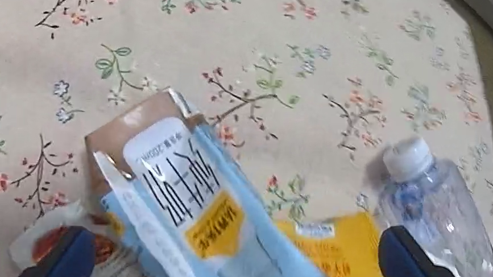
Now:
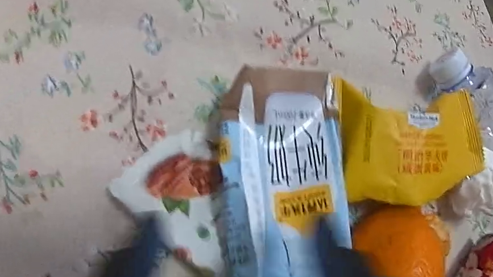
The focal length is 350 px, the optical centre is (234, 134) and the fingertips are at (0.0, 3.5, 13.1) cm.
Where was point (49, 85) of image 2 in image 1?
out of view
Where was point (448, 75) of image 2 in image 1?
[402, 169]
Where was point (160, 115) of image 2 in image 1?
[62, 188]
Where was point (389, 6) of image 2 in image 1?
[352, 78]
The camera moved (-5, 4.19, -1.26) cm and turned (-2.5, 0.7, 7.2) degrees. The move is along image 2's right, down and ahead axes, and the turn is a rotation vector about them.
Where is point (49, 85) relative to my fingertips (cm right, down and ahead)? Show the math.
Same point in image 1: out of view, so can't triangulate
Estimated depth ≈ 16.3 cm
Right of the camera ≈ -9.6 cm
Down from the camera ≈ -2.6 cm
From the fingertips = (right, down, depth) - fingertips = (-9.6, -2.6, 16.3) - (0.0, 3.5, 13.1) = (-9.6, -6.1, 3.2) cm
Between the fingers? no
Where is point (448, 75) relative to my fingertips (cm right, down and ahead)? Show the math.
Same point in image 1: (402, 169)
Lens distortion: too large to triangulate
Estimated depth ≈ 21.3 cm
Right of the camera ≈ 15.3 cm
Down from the camera ≈ -4.2 cm
From the fingertips = (right, down, depth) - fingertips = (15.3, -4.2, 21.3) - (0.0, 3.5, 13.1) = (15.3, -7.7, 8.2) cm
Between the fingers? no
